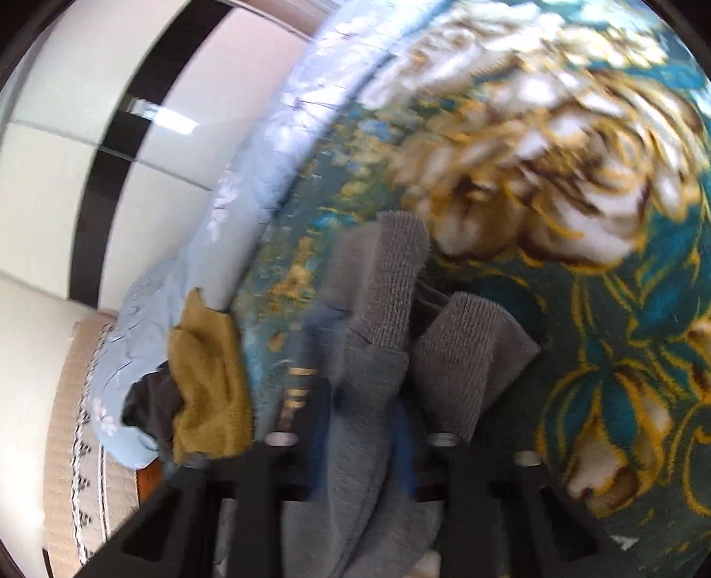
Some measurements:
Okay, the point at (x=145, y=219) versus the point at (x=316, y=116): which one's closer to the camera? Reply in plain English. -> Of the two, the point at (x=145, y=219) and the point at (x=316, y=116), the one nearest the camera is the point at (x=316, y=116).
Camera distance of the point at (x=533, y=414)? Reply in plain English. -> From the look of it, the point at (x=533, y=414) is 3.8in from the camera.
What's the z-distance of the point at (x=495, y=140) from the camera? Reply in plain English. -> The distance between the lens and the point at (x=495, y=140) is 6.1in.
Along the viewing direction, how far away is the point at (x=235, y=320)? Reply in plain English. -> Measured from the camera, the point at (x=235, y=320) is 16.8in away.
Work out how far the point at (x=569, y=375) is from the camera's viewpoint. Reply in plain English. -> Relative to the camera, the point at (x=569, y=375) sits at a depth of 3.5in.
Based on this photo, what's the distance between the point at (x=235, y=320) and the point at (x=569, y=375)? Reply in plain English. -> The point at (x=235, y=320) and the point at (x=569, y=375) sit about 17.4in from each other.
